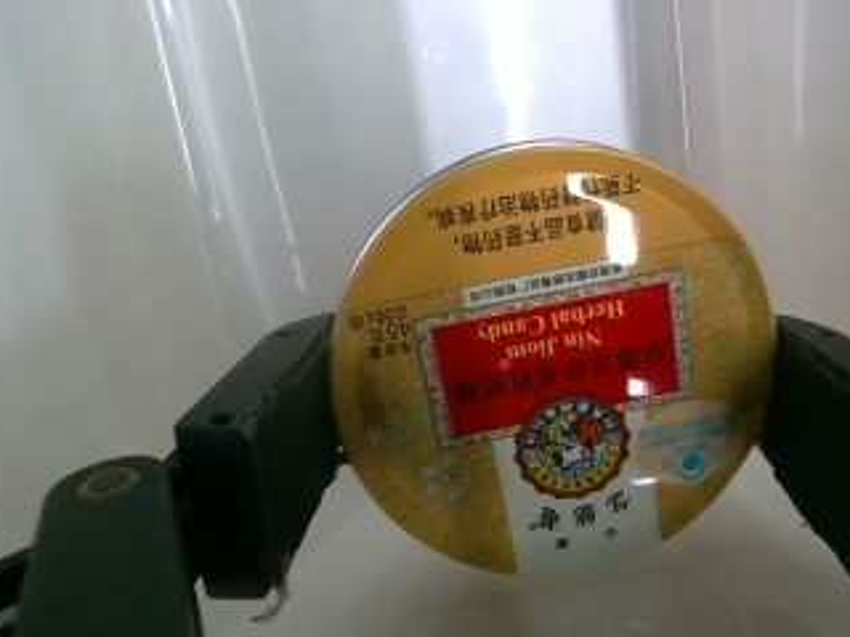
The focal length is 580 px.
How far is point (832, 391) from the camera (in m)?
0.078
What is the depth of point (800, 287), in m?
0.198
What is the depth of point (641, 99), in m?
0.177
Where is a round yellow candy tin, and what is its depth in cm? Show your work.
Position in the image: (553, 346)
Endpoints: (333, 358), (771, 358)
Size in the image = 771 - 333 = 438 px
Physical size ≈ 6.7 cm
Depth = focal length × physical size / size in the image = 580 × 6.7 / 438 = 8.9 cm
